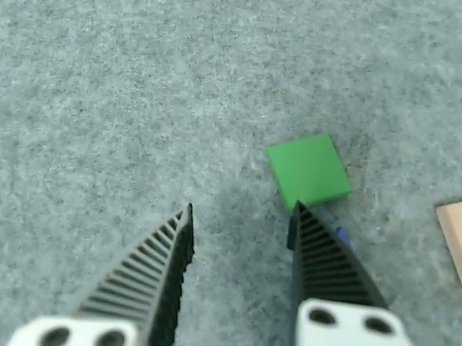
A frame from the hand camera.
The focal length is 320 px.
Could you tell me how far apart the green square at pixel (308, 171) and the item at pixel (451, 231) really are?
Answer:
7.6 cm
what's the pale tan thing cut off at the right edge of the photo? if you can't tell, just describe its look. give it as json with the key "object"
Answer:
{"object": "a flat-looking tan piece with straight edges, possibly wood"}
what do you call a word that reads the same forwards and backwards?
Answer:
it's called a palindrome, like "level".
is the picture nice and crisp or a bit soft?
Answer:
it's a bit soft and grainy, not really crisp.
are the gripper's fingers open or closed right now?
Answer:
they're open, with a clear gap between them.
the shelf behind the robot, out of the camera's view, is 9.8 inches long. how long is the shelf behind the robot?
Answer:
9.8 inches
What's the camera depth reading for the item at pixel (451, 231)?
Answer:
16.2 cm
